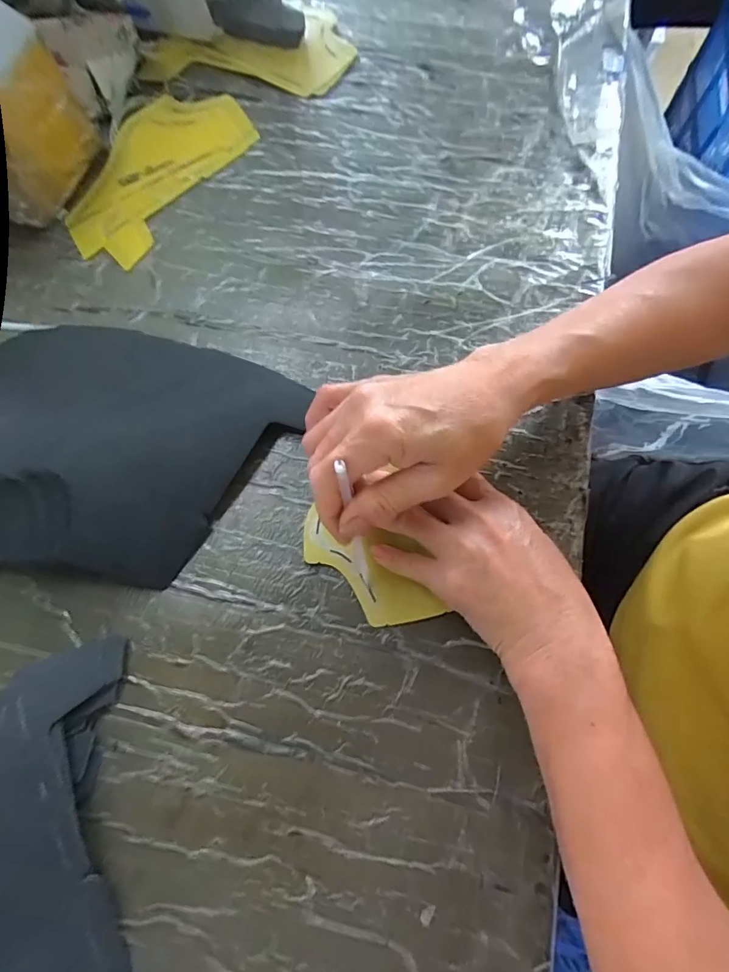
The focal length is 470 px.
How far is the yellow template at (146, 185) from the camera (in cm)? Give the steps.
Edges: (232, 97), (80, 254)
Real span ≈ 19.9 cm
Span in pixels = √((232 − 80)² + (254 − 97)²) = 219 px
Depth = focal length × real span / span in pixels = 470 × 19.9 / 219 = 42.7 cm
